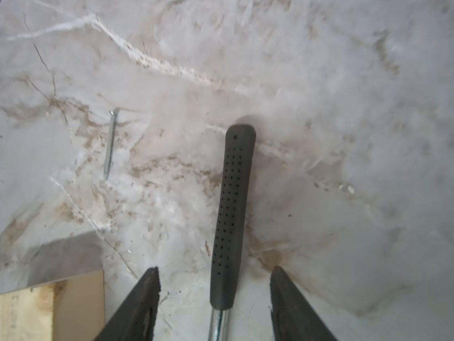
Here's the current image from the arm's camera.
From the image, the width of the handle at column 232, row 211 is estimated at 17 mm.
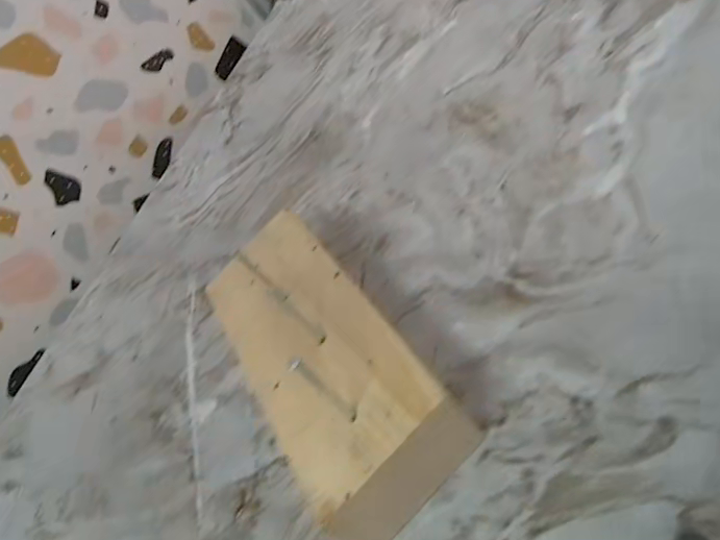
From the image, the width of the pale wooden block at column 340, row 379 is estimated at 81 mm.
